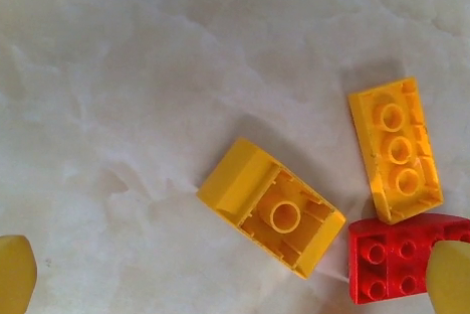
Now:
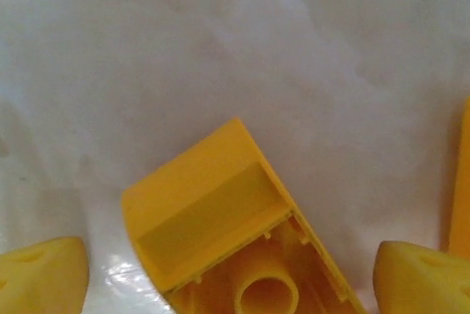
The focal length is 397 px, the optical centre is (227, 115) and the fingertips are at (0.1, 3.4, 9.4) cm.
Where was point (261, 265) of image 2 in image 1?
[277, 200]
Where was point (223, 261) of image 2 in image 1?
[258, 201]
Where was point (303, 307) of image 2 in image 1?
[303, 216]
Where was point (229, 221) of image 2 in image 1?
[255, 182]
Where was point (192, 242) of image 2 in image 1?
[242, 198]
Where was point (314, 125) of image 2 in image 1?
[279, 130]
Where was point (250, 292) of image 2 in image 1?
[276, 215]
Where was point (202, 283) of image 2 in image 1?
[252, 216]
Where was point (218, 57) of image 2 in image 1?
[223, 110]
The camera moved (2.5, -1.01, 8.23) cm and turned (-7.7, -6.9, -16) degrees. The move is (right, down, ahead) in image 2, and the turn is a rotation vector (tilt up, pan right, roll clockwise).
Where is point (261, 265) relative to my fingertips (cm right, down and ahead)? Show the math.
Match in image 1: (277, 200)
Lens distortion: small
Corrected for the turn = (277, 200) rotated by (7.7, 6.9, 16) degrees = (306, 164)
Shift in y = 164 - 265 = -101 px
Pixels from centre = 164 - 115 = 49 px
Depth = (focal length · move down - pixels from centre · move ahead) / shift = (397 · (-1.01) - 49 · 8.23) / (-101) = (-400.97 - 403.27) / (-101) = -804.24 / (-101) = 8.0 cm
Right of the camera = (x - centre x) · depth / focal length = (261 - 227) · 8.0 / 397 = 0.7 cm
Down from the camera = (y - centre y) · depth / focal length = (265 - 115) · 8.0 / 397 = 3.0 cm
From the fingertips = (right, down, depth) - fingertips = (0.7, 3.0, 8.0) - (0.1, 3.4, 9.4) = (0.6, -0.4, -1.4) cm
Between the fingers? yes
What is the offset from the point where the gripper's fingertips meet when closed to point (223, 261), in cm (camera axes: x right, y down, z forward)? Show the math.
Match in image 1: (258, 201)
Lens distortion: small
Corrected for the turn = (258, 201) rotated by (7.7, 6.9, 16) degrees = (288, 160)
Shift in y = 160 - 261 = -101 px
Pixels from centre = 160 - 115 = 45 px
Depth = (focal length · move down - pixels from centre · move ahead) / shift = (397 · (-1.01) - 45 · 8.23) / (-101) = (-400.97 - 370.35) / (-101) = -771.32 / (-101) = 7.6 cm
Right of the camera = (x - centre x) · depth / focal length = (223 - 227) · 7.6 / 397 = -0.1 cm
Down from the camera = (y - centre y) · depth / focal length = (261 - 115) · 7.6 / 397 = 2.8 cm
From the fingertips = (right, down, depth) - fingertips = (-0.1, 2.8, 7.6) - (0.1, 3.4, 9.4) = (-0.2, -0.6, -1.8) cm
Between the fingers? maybe
